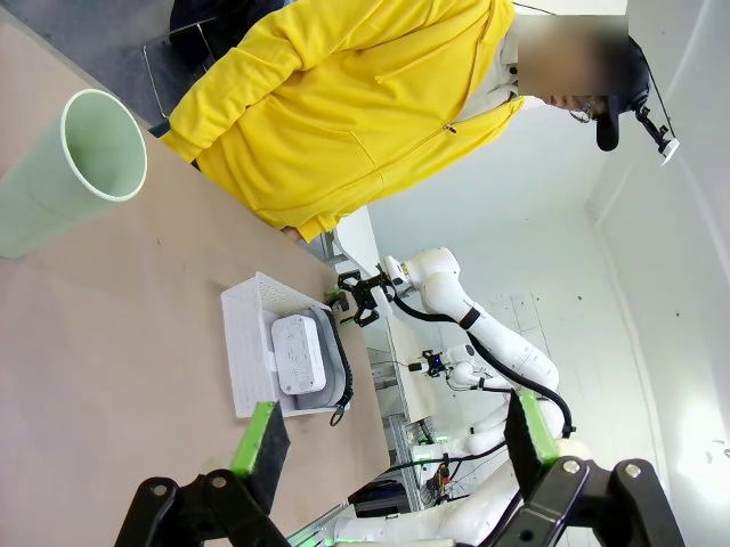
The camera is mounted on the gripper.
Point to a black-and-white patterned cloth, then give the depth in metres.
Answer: no black-and-white patterned cloth in view
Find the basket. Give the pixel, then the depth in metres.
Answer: (248, 349), 0.57 metres
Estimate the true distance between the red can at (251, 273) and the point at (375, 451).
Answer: red can not visible
